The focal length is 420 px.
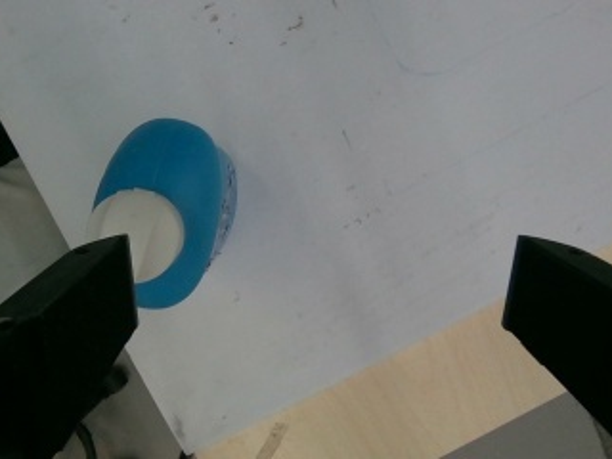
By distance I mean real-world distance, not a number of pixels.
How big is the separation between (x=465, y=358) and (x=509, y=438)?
0.341 feet

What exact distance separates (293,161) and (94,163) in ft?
0.515

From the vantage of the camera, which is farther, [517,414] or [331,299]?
[517,414]

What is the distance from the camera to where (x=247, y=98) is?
326 millimetres

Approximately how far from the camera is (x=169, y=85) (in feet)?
1.044

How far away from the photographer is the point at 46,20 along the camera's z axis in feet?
0.997

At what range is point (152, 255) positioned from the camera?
5.57 inches

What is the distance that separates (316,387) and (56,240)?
12.47 inches

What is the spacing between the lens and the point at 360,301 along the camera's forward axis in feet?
1.151

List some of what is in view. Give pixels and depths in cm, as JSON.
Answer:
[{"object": "sheet", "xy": [412, 144], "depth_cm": 34.5}, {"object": "bottle", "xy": [167, 215], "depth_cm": 14.4}]

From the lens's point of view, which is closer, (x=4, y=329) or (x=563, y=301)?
(x=4, y=329)

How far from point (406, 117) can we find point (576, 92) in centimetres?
14.6

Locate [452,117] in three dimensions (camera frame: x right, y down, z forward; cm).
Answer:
(11.9, -9.2, 34.7)

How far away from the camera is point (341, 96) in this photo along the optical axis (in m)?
0.335

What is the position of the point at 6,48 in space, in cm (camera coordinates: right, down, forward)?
(-23.0, -13.9, 30.2)

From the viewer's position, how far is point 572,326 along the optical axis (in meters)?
0.083

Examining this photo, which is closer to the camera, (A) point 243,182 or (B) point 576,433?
(A) point 243,182

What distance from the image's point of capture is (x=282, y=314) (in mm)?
344
